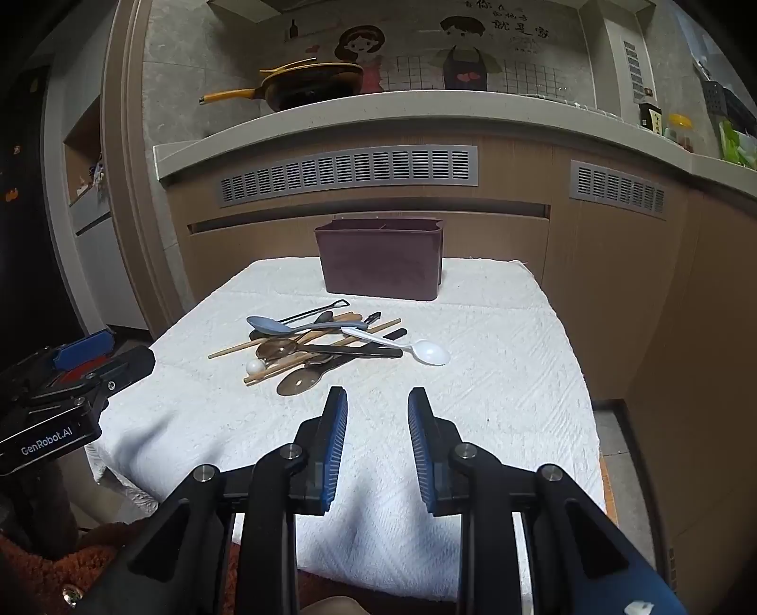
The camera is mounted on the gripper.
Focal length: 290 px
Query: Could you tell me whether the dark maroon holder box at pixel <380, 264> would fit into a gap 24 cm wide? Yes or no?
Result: yes
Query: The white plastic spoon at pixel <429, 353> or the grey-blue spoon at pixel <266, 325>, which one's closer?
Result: The white plastic spoon is nearer.
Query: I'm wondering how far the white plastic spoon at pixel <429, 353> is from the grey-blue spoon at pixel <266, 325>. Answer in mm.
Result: About 206 mm.
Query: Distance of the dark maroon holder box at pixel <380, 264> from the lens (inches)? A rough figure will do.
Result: Around 16 in.
